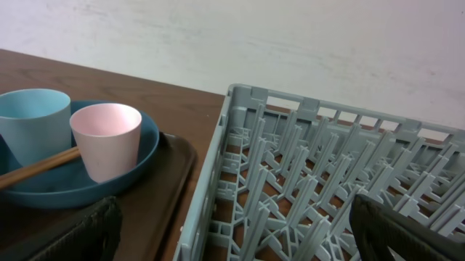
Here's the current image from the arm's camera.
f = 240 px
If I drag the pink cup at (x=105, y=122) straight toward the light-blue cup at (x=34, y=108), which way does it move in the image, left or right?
Left

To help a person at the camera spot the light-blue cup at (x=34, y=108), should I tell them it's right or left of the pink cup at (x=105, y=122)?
Left

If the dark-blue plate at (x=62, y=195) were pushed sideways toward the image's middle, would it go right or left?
Right

